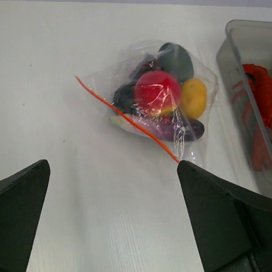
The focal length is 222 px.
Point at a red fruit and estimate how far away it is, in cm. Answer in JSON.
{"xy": [157, 92], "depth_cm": 35.9}
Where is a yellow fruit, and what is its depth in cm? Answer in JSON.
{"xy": [193, 97], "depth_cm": 40.8}
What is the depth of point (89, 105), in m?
0.45
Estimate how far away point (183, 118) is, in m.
0.38
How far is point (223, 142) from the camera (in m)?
0.47
